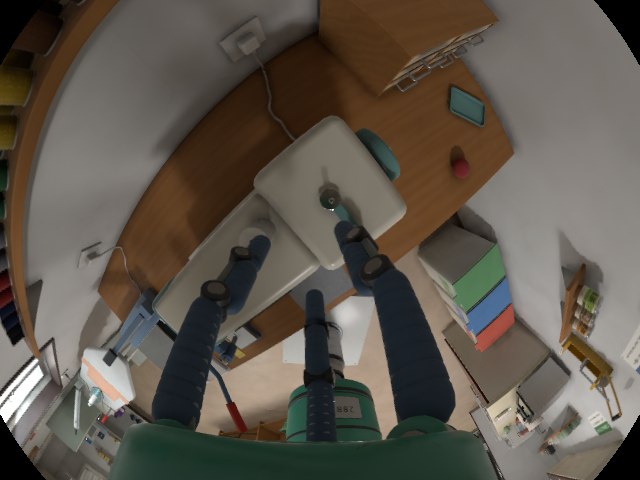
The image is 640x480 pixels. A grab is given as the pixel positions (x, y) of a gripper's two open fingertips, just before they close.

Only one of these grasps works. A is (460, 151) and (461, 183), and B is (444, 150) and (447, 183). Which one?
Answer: A

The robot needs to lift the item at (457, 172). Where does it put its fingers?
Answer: [[456, 154], [458, 181]]

